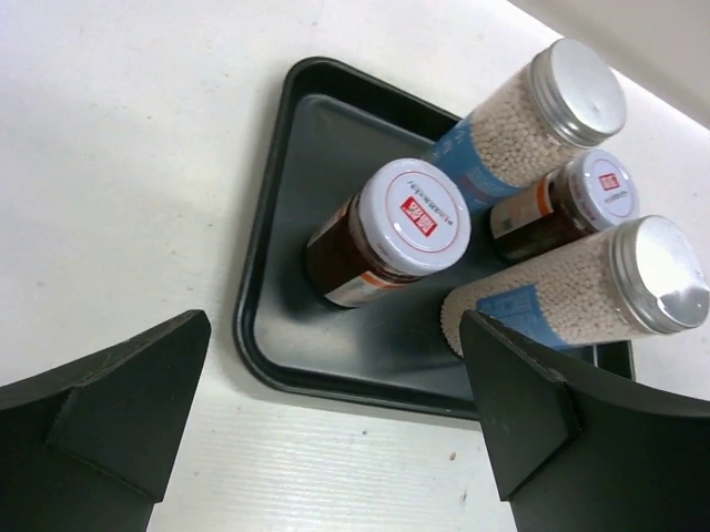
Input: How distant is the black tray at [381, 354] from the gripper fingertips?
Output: 155 millimetres in a straight line.
